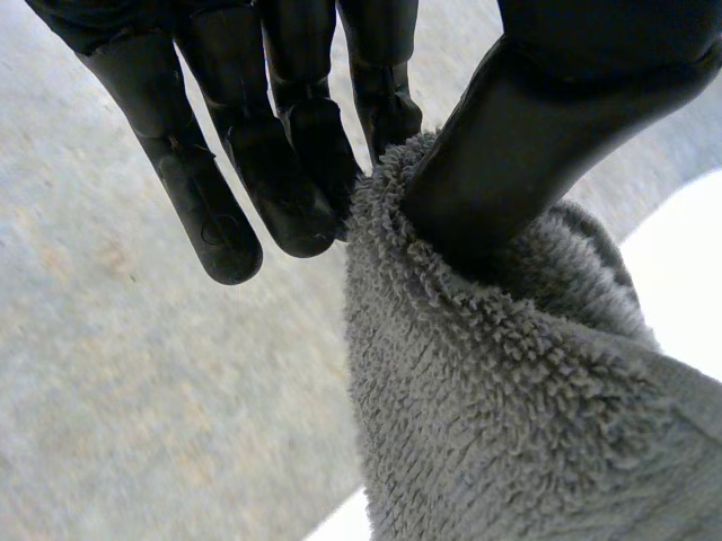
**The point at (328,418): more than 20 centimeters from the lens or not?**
Yes

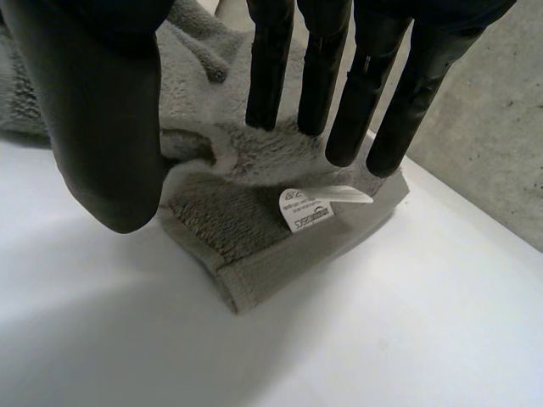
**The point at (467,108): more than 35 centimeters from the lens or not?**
Yes

